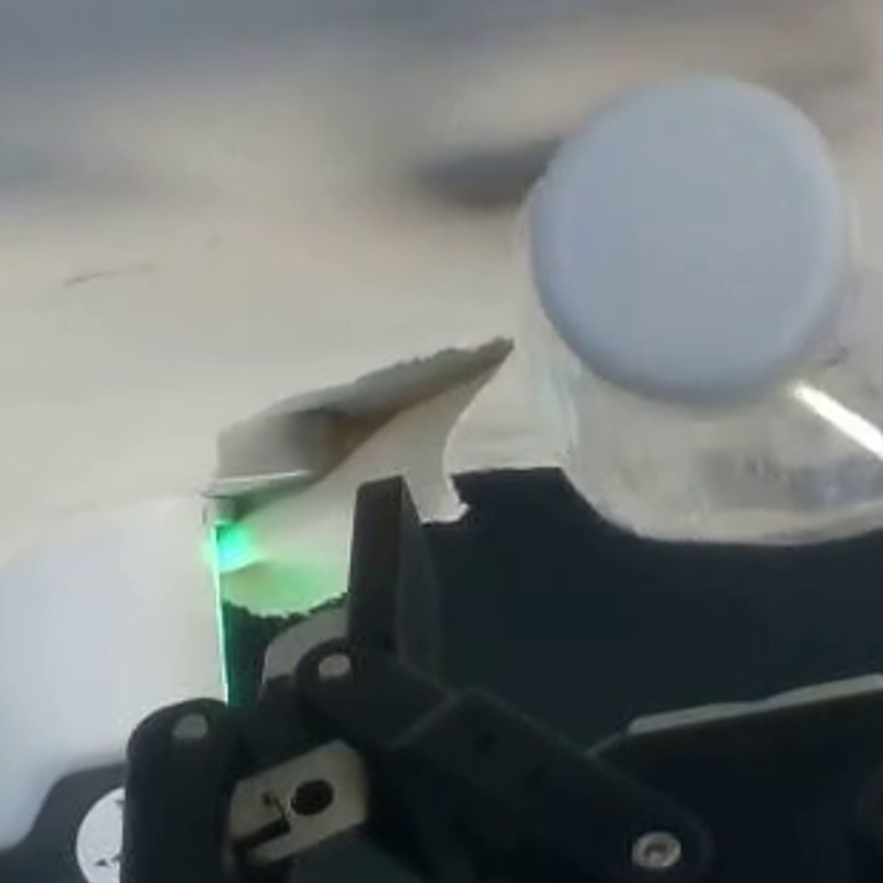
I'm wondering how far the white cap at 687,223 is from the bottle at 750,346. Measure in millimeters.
14 mm

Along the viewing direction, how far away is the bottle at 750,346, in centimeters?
17.1 cm

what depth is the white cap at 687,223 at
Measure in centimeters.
17.1 cm

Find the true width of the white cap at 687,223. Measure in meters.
0.031 m

